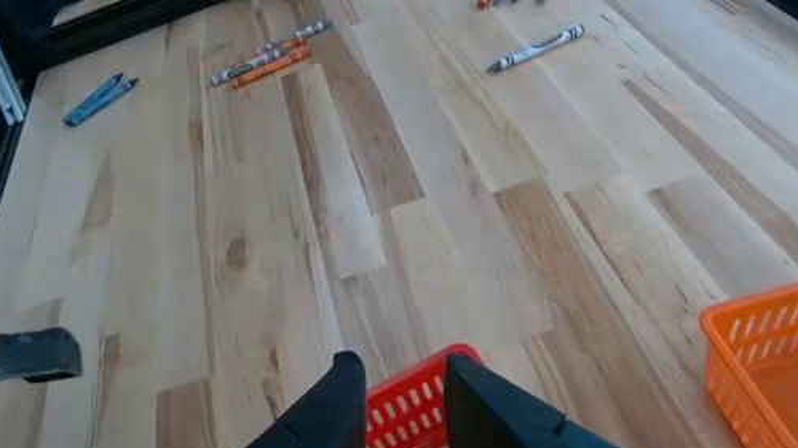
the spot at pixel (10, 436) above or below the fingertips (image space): below
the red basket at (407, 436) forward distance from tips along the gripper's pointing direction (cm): 13.2
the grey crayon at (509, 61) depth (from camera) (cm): 45.1
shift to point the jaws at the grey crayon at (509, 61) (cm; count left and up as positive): [-11.7, +8.3]
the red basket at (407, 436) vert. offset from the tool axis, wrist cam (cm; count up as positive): -11.4
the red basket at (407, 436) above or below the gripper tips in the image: below
